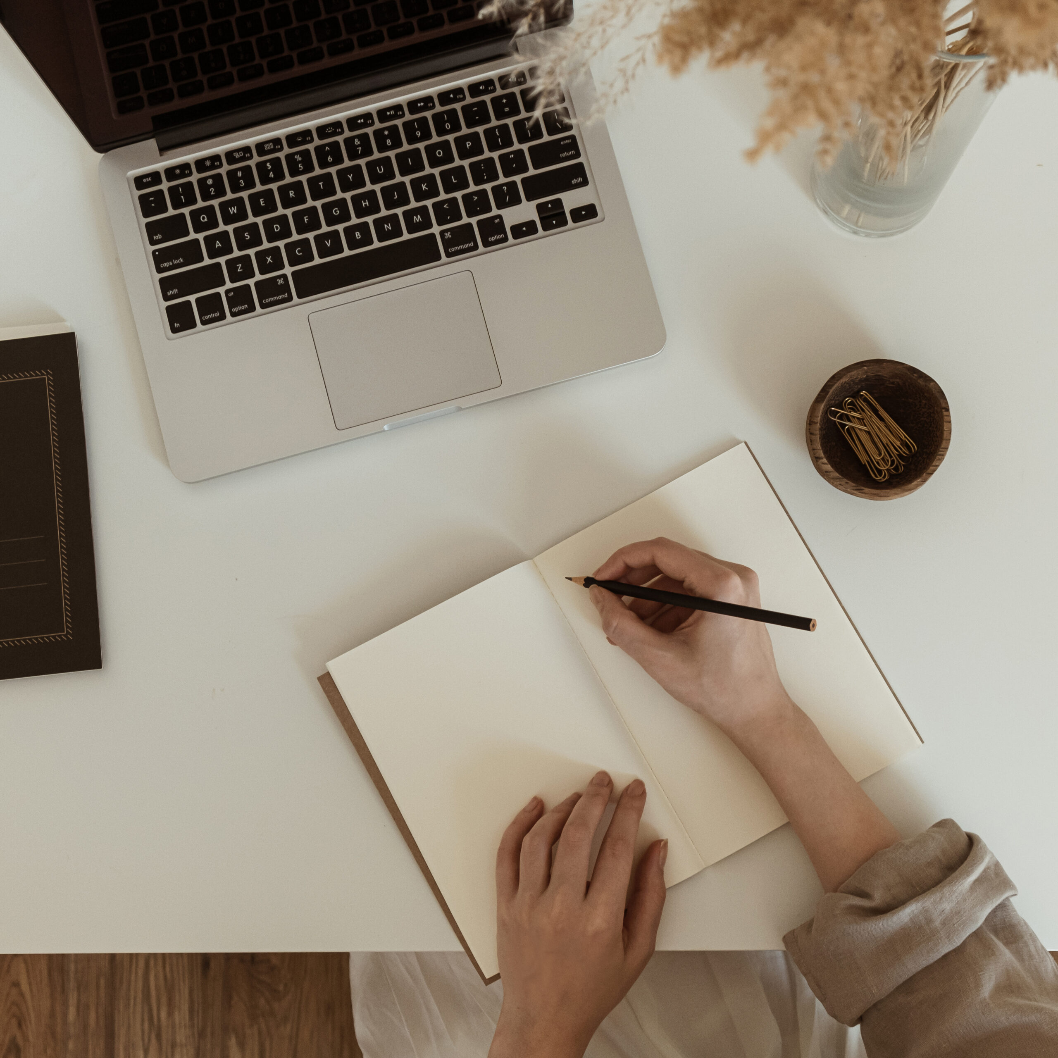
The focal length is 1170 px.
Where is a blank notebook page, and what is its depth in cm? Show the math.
Position in the image: (803, 657)
Opposite edges: (667, 486), (784, 819)
Size in the image = sqrt((784 - 667)^2 + (819 - 486)^2) = 353 px
Actual size: about 21.3 cm
Distance from the camera = focal length * actual size / size in the image = 1170 * 21.3 / 353 = 70.6 cm
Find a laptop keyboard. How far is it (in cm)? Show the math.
Position in the image: (360, 198)
Opposite edges: (147, 255), (579, 144)
Size in the image = sqrt((579 - 147)^2 + (255 - 144)^2) = 446 px
Actual size: about 27.3 cm
Distance from the camera = focal length * actual size / size in the image = 1170 * 27.3 / 446 = 71.6 cm
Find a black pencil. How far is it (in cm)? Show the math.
Position in the image: (699, 602)
Opposite edges: (566, 579), (813, 625)
Size in the image = sqrt((813 - 566)^2 + (625 - 579)^2) = 251 px
Actual size: about 14.4 cm
Distance from the camera = focal length * actual size / size in the image = 1170 * 14.4 / 251 = 67.1 cm
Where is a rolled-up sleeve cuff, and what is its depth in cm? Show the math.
Position in the image: (897, 918)
Opposite edges: (811, 984), (986, 849)
Size in the image = sqrt((986 - 811)^2 + (984 - 849)^2) = 221 px
Actual size: about 12.4 cm
Distance from the camera = focal length * actual size / size in the image = 1170 * 12.4 / 221 = 65.6 cm
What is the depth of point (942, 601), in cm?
70.9
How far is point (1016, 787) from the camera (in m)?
0.69
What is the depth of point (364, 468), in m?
0.74
